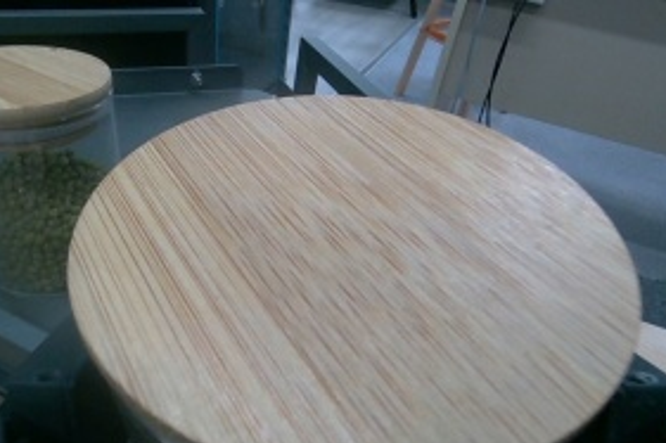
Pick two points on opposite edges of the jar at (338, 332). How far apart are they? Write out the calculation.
Actual span ≈ 5.1 cm
Opposite edges: (81, 332), (638, 332)
Apparent span = 638 - 81 = 557 px
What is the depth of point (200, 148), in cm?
6.5
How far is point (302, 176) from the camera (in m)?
0.061
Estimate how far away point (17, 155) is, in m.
0.170
